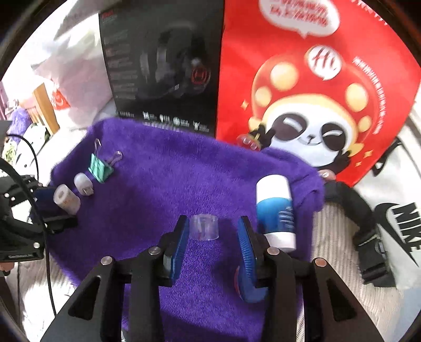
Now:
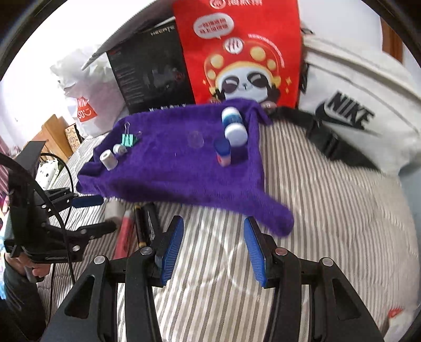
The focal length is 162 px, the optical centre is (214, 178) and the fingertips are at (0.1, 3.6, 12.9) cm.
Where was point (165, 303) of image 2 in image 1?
out of view
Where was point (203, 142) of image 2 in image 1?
[216, 236]
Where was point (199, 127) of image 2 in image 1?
[213, 184]
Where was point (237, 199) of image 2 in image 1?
out of view
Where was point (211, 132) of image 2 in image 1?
[233, 205]
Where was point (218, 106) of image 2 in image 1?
[255, 159]
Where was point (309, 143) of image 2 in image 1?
[353, 251]
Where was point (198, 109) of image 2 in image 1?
[219, 151]
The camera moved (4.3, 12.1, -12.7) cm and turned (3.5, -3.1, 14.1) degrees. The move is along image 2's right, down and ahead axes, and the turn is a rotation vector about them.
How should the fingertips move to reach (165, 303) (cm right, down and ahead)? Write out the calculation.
In image 1: out of view, so can't triangulate
Estimated depth ≈ 13.1 cm
Right of the camera ≈ -5.3 cm
Down from the camera ≈ 13.8 cm
Offset = (right, down, depth) - fingertips = (-5.3, 13.8, 13.1) - (0.1, 3.6, 12.9) = (-5.4, 10.2, 0.2) cm
Would closing now pinch that exact spot? no
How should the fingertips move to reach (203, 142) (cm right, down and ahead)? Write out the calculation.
In image 1: (216, 236)
Lens distortion: small
Without the rotation = (216, 236) rotated by (-3.5, 3.1, -14.1) degrees = (241, 244)
Parallax in y = 244 - 142 = 102 px
Pixels from centre = 244 - 178 = 66 px
Depth = (focal length × move down - pixels from centre × move ahead) / parallax = (162 × 12.1 - 66 × (-12.7)) / 102 = (1960.2 - (-838.2)) / 102 = 2798.4 / 102 = 27.4 cm
Right of the camera = (x - centre x) × depth / focal length = (203 - 214) × 27.4 / 162 = -1.9 cm
Down from the camera = (y - centre y) × depth / focal length = (142 - 178) × 27.4 / 162 = -6.1 cm
Offset = (right, down, depth) - fingertips = (-1.9, -6.1, 27.4) - (0.1, 3.6, 12.9) = (-2.0, -9.7, 14.5) cm
Would closing now pinch that exact spot? no
